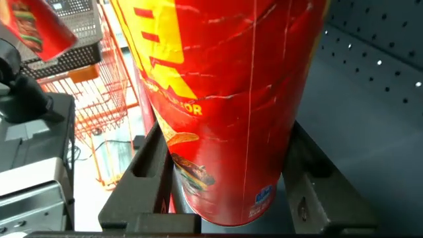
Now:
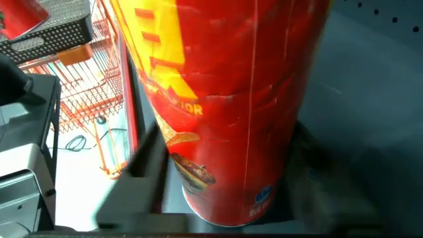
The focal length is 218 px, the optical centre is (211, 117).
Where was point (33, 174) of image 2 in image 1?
[58, 184]
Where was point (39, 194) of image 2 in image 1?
[63, 202]
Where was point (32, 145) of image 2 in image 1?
[56, 159]
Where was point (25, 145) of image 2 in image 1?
[50, 159]
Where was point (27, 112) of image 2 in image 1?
[48, 129]
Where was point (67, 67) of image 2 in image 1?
[76, 84]
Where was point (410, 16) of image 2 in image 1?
[366, 71]
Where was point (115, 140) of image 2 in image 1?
[110, 151]
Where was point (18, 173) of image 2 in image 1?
[45, 184]
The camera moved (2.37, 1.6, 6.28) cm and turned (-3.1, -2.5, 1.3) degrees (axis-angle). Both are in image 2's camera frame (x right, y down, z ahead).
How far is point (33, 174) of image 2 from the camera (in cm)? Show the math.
Match in image 1: (58, 184)
Lens distortion: small
Corrected for the turn = (58, 184) rotated by (3.1, 2.5, -1.3) degrees = (75, 173)
Disparity in x = 75 − 33 = 42 px
Pixels from centre = 75 − 211 = -136 px
Depth = (focal length × move right − pixels from centre × move ahead) ÷ disparity = (218 × 2.37 − (-136) × 6.28) ÷ 42 = (516.66 − (-854.08)) ÷ 42 = 1370.74 ÷ 42 = 32.6 cm
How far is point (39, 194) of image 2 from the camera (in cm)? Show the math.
Match in image 1: (63, 202)
Lens distortion: small
Corrected for the turn = (63, 202) rotated by (3.1, 2.5, -1.3) degrees = (81, 190)
Disparity in x = 81 − 39 = 42 px
Pixels from centre = 81 − 211 = -130 px
Depth = (focal length × move right − pixels from centre × move ahead) ÷ disparity = (218 × 2.37 − (-130) × 6.28) ÷ 42 = (516.66 − (-816.4)) ÷ 42 = 1333.06 ÷ 42 = 31.7 cm
